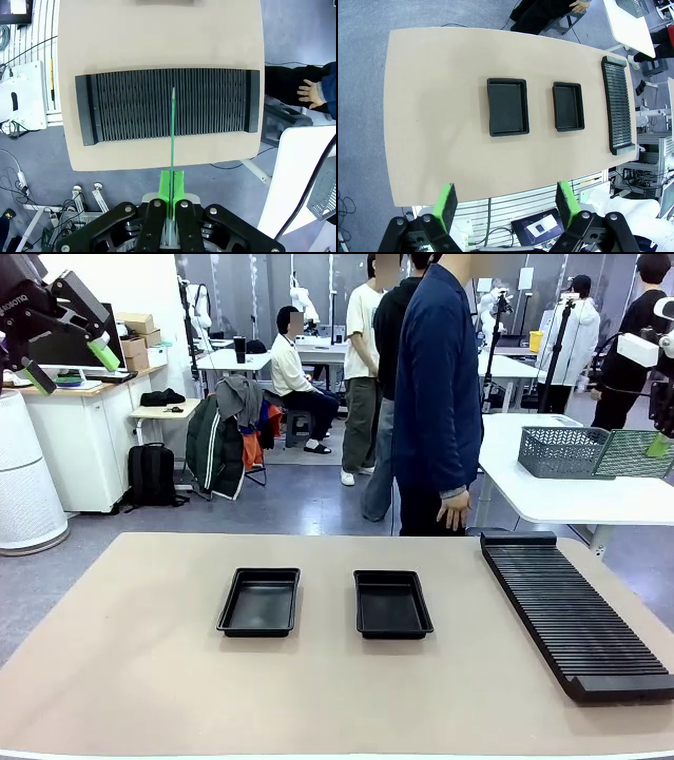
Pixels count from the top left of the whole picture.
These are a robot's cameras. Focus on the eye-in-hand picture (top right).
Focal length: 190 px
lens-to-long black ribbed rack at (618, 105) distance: 82.4 centimeters
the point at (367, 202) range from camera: 114.8 centimeters
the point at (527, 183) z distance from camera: 67.1 centimeters
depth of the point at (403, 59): 52.4 centimeters
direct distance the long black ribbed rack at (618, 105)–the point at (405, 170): 95.8 centimeters
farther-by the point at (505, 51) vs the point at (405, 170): 11.8 centimeters
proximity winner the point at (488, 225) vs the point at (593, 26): the point at (488, 225)
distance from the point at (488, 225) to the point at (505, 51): 68.4 centimeters
